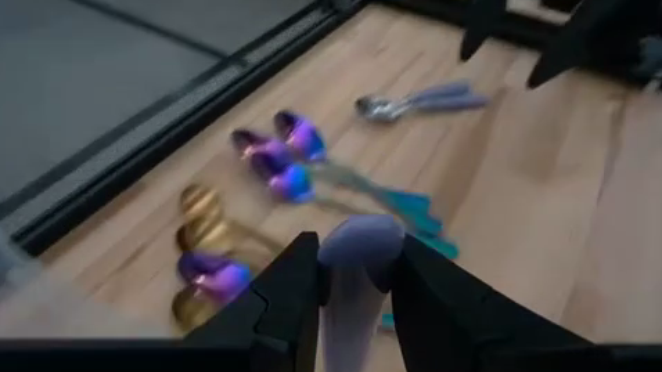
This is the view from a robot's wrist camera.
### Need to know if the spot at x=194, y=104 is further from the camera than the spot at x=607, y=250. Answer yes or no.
yes

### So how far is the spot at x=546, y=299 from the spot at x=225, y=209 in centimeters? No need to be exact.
28 centimetres

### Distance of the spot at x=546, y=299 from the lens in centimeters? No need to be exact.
37 centimetres

